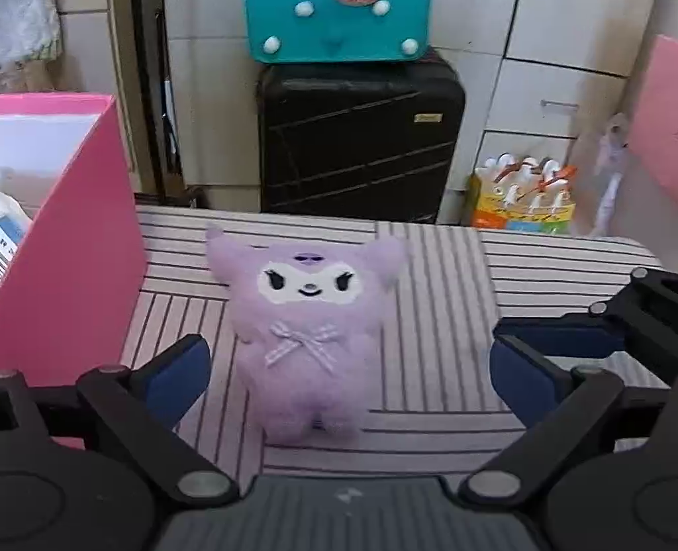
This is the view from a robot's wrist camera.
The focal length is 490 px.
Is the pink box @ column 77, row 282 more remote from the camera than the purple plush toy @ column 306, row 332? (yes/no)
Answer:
no
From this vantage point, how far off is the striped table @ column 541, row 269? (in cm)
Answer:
Somewhere near 30.7 cm.
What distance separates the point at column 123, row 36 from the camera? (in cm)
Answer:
98.0 cm.
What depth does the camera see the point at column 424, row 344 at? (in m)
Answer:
0.260 m, roughly.
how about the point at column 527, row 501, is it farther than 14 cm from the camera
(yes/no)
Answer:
no
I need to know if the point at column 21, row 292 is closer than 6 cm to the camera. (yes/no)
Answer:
no
